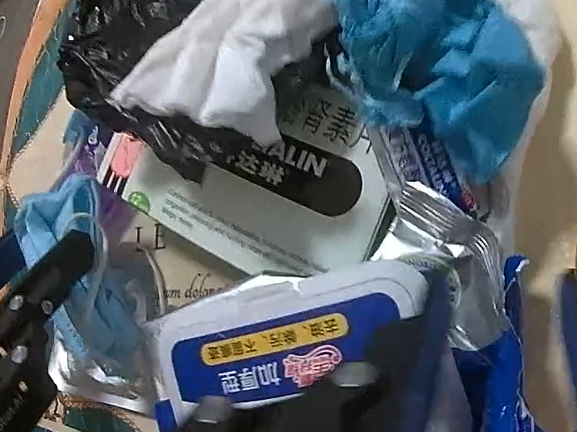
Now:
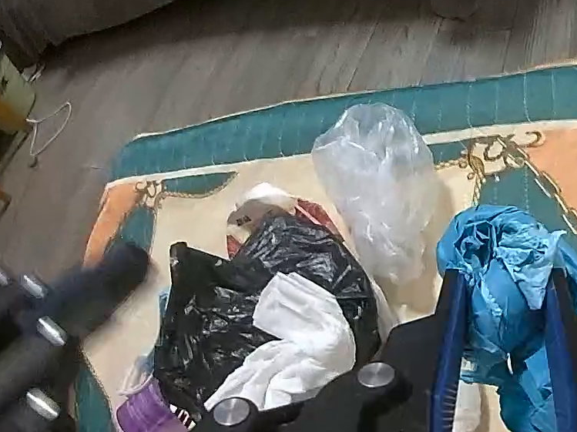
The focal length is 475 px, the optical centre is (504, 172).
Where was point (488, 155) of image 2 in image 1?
out of view
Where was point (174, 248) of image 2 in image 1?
out of view
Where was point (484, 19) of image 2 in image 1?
out of view
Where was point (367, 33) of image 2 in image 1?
out of view
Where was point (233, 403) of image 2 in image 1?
on the gripper
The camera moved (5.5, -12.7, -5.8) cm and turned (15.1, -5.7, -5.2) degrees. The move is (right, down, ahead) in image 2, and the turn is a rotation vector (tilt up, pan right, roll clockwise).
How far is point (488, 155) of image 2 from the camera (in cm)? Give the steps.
Match in image 1: out of view, so can't triangulate
Estimated depth ≈ 30.1 cm
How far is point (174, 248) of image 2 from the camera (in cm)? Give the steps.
Match in image 1: out of view, so can't triangulate
Estimated depth ≈ 21.4 cm
